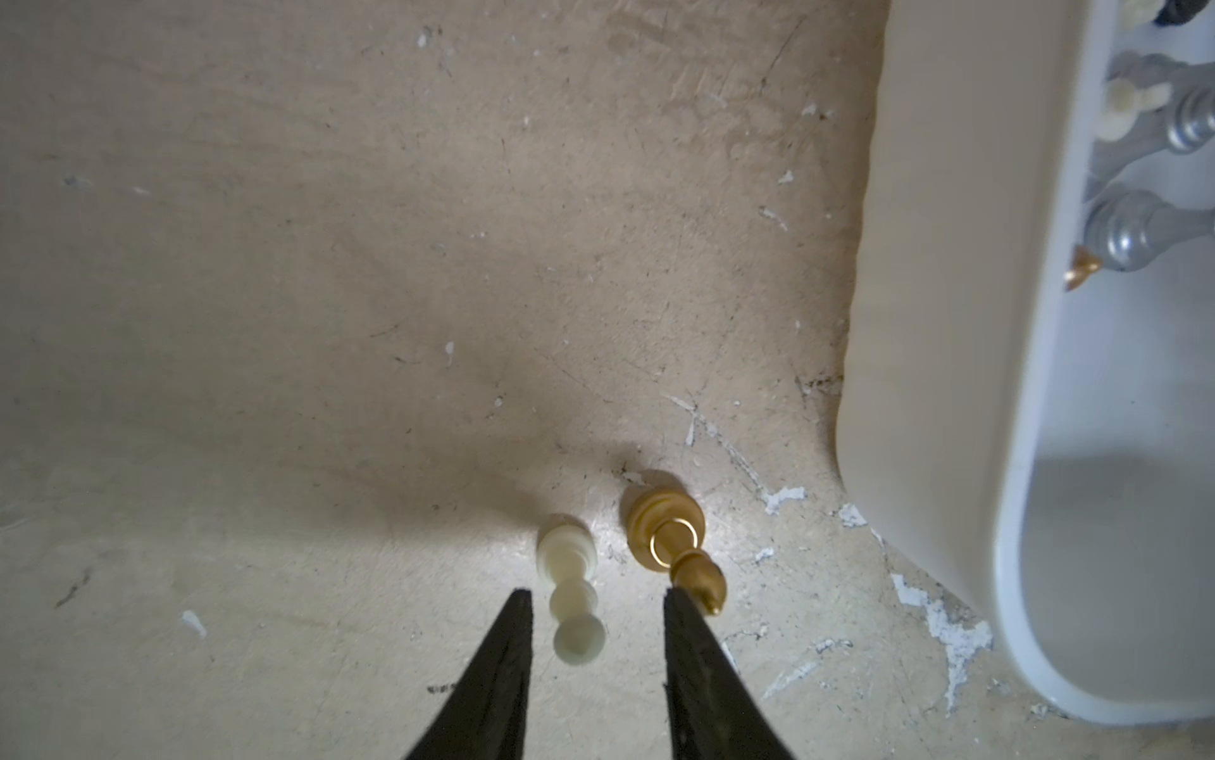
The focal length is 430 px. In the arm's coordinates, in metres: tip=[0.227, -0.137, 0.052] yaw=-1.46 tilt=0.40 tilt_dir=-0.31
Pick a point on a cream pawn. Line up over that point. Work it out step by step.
Cream pawn: pixel (566, 543)
Going straight down, the gripper lands at: (583, 534)
Offset right in the picture ≈ -0.004 m
Offset up in the picture ≈ -0.002 m
Picture right, in the arm's axes = (cos(yaw), sin(yaw)) = (cos(-1.46), sin(-1.46)) = (0.111, -0.994)
Picture up, in the arm's axes = (-sin(yaw), cos(yaw)) = (0.994, 0.111)
Move = offset right × picture right + offset up × picture up = -0.004 × (0.111, -0.994) + (-0.002) × (0.994, 0.111) = (-0.002, 0.004) m
Goal = tip + move = (0.227, -0.137) + (-0.002, 0.004) = (0.225, -0.133) m
Distance to move = √((-0.002)² + 0.004²) = 0.004 m
Lined up before the move (within 0.02 m)? 0.004 < 0.02, so yes
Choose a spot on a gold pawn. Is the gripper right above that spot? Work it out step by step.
Gold pawn: pixel (662, 527)
Going straight down, the gripper lands at: (583, 534)
Offset right in the picture ≈ 0.024 m
Offset up in the picture ≈ 0.003 m
Picture right, in the arm's axes = (cos(yaw), sin(yaw)) = (cos(-1.46), sin(-1.46)) = (0.111, -0.994)
Picture up, in the arm's axes = (-sin(yaw), cos(yaw)) = (0.994, 0.111)
Move = offset right × picture right + offset up × picture up = 0.024 × (0.111, -0.994) + 0.003 × (0.994, 0.111) = (0.006, -0.024) m
Goal = tip + move = (0.227, -0.137) + (0.006, -0.024) = (0.233, -0.161) m
Distance to move = √(0.006² + (-0.024)²) = 0.025 m
Lined up (within 0.02 m)? 0.025 ≥ 0.02, so no
